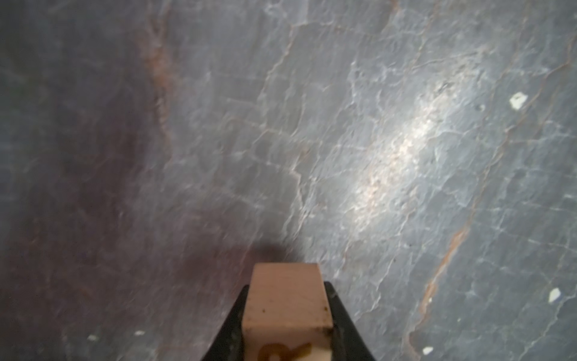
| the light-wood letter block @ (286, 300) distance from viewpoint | 0.076 meters |
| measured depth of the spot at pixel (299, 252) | 0.113 meters |
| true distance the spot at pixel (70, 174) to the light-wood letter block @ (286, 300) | 0.118 meters |
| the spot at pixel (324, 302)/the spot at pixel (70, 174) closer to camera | The spot at pixel (324, 302) |
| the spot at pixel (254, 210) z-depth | 0.106 meters |
